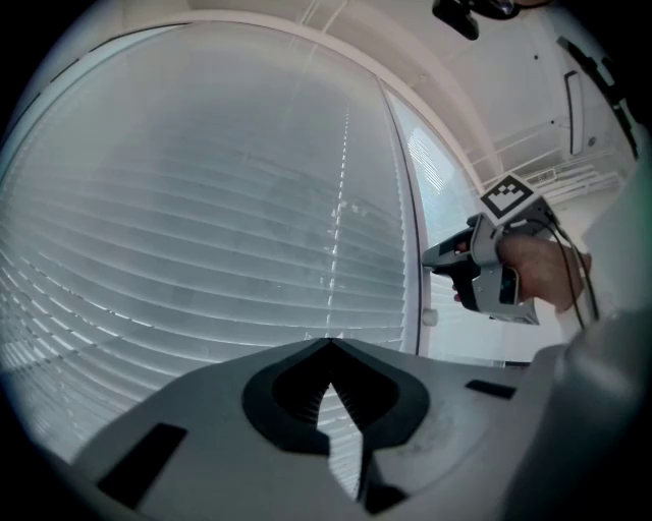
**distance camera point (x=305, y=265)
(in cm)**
19.2 centimeters or so.

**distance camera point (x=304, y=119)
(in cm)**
23.7 centimeters, roughly.

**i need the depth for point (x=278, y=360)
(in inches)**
2.7 inches or so.

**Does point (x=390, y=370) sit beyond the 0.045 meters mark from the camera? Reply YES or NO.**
YES

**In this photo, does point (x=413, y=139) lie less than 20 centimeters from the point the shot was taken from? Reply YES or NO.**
NO

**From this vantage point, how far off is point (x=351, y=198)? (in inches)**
That's 9.8 inches.

